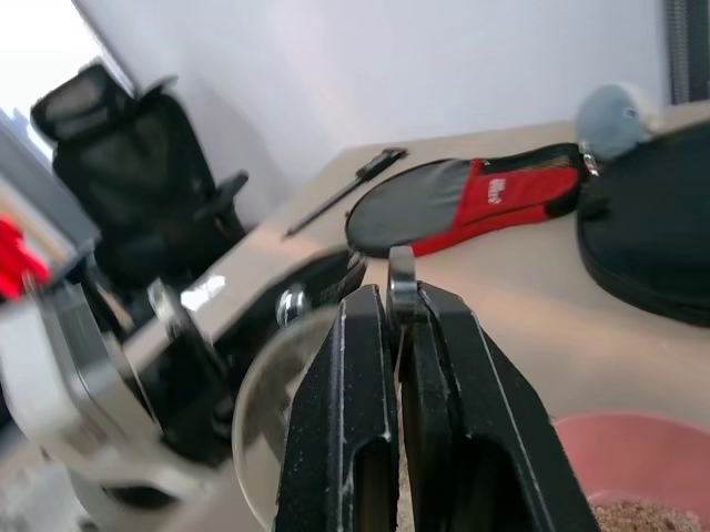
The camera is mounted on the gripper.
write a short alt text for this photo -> A black gripper reaches over a cluttered table with zippered cases and bowls, with an office chair in the background.
Camera distance of the spot near (402,273) (inches)? A rough figure will do. Answer in a sentence. -> Looking through the camera, the spot near (402,273) is about 3 inches away.
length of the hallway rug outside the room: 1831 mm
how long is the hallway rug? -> The hallway rug is 1831 mm long.
How far back from the lens is the point at (653,63) (inches)? A rough figure will do. Answer in a sentence. -> The point at (653,63) is at a depth of 25 inches.
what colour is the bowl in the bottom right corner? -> pink
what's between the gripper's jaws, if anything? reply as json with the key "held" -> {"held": "a thin shiny metal piece with a rounded end"}
